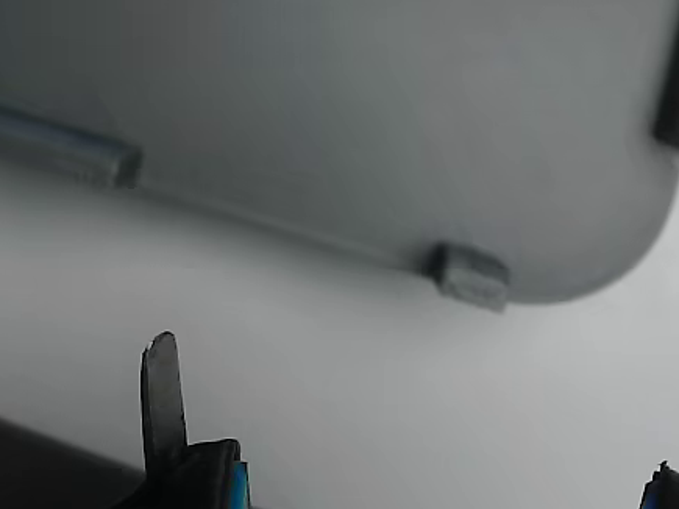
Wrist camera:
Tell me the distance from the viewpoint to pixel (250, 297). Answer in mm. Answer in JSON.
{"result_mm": 263}
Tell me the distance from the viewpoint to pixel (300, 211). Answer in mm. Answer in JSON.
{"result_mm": 212}
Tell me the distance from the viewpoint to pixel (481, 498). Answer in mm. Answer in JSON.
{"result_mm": 268}
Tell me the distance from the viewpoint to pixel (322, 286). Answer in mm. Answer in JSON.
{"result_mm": 263}
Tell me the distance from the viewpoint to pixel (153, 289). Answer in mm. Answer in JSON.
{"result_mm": 264}
